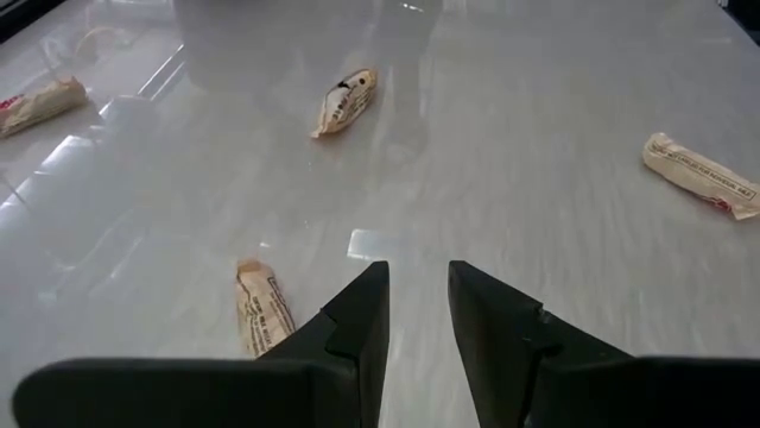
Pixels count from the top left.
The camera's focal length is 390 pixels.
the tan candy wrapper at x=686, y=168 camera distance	249 mm
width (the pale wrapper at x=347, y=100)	28 mm
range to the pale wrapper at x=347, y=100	290 mm
